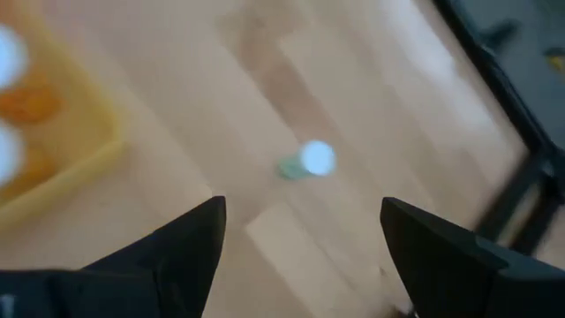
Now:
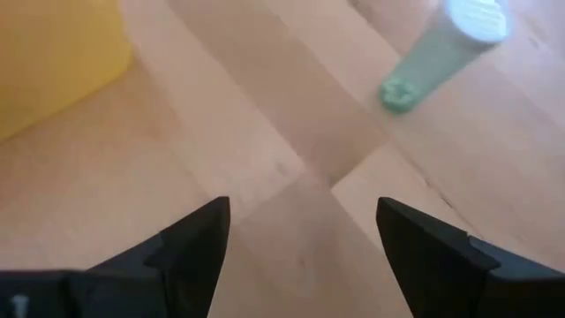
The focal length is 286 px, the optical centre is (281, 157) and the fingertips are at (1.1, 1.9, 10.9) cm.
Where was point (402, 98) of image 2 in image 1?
[292, 173]
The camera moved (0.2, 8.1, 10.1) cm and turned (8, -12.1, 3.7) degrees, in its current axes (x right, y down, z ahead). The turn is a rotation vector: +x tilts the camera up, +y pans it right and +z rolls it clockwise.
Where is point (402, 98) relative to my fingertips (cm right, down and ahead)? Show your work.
In image 1: (292, 173)
Lens distortion: small
Without the rotation = (292, 173) rotated by (-8, 12.1, -3.7) degrees = (357, 212)
Parallax in y = 212 - 98 = 114 px
Pixels from centre = 212 - 157 = 55 px
Depth = (focal length · move down - pixels from centre · move ahead) / parallax = (286 · 8.1 - 55 · 10.1) / 114 = (2316.6 - 555.5) / 114 = 1761.1 / 114 = 15.4 cm
Right of the camera = (x - centre x) · depth / focal length = (402 - 281) · 15.4 / 286 = 6.5 cm
Down from the camera = (y - centre y) · depth / focal length = (98 - 157) · 15.4 / 286 = -3.2 cm
Offset = (right, down, depth) - fingertips = (6.5, -3.2, 15.4) - (1.1, 1.9, 10.9) = (5.4, -5.1, 4.5) cm
If I closed now, would that point be between the fingertips? no
